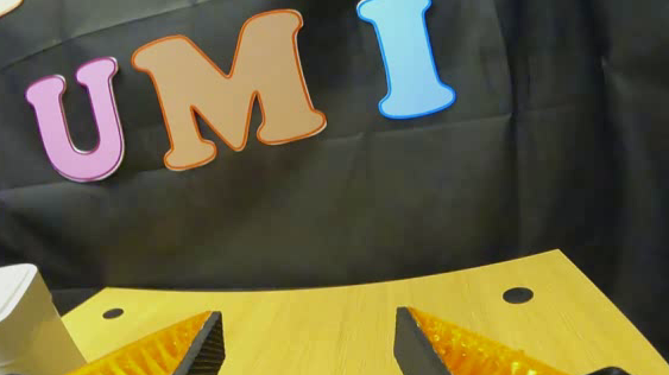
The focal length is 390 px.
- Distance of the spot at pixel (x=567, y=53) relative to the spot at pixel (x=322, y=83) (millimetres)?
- ~555 millimetres.
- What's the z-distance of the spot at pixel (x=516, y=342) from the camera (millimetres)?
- ~505 millimetres.
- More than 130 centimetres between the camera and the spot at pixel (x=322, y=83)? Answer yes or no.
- No.
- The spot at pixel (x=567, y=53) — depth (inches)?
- ~28.0 inches.
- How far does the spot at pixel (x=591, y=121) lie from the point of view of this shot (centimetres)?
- ~74.9 centimetres.
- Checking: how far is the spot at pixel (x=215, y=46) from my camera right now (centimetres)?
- ~74.6 centimetres.
